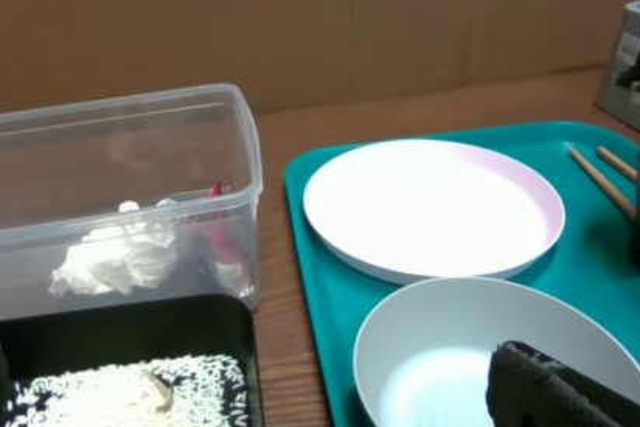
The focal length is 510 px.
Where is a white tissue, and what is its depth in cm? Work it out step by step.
Pixel: (121, 258)
Endpoints: (66, 261), (176, 256)
Size in the image = √((176 − 66)² + (261 − 256)²) = 110 px
Actual size ≈ 6.1 cm
Distance from the camera = focal length × actual size ÷ size in the image = 510 × 6.1 ÷ 110 = 28.3 cm
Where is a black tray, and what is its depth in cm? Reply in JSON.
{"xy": [70, 342], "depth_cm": 28.7}
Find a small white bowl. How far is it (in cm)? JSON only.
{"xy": [432, 331], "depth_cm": 27.1}
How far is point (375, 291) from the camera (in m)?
0.332
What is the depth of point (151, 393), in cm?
27.6
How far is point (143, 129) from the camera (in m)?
0.428
